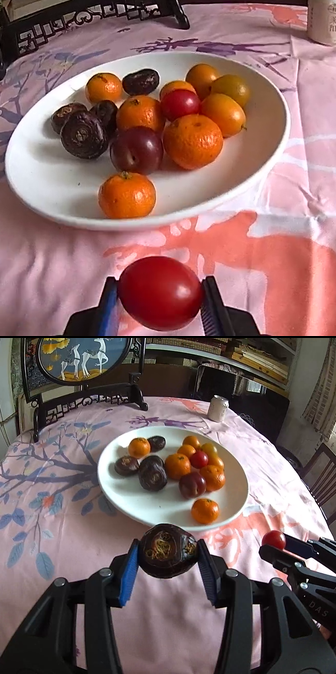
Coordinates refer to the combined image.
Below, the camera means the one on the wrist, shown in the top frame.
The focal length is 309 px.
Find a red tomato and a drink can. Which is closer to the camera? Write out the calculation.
Red tomato: pixel (160, 292), depth ~ 10.7 cm
Drink can: pixel (328, 17), depth ~ 35.6 cm
Comparison: 10.7 < 35.6
Closer to the camera: red tomato
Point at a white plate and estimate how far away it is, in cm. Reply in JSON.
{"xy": [36, 181], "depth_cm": 24.8}
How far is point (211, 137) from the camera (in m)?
0.220
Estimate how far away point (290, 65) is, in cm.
33.4
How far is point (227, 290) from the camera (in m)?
0.180
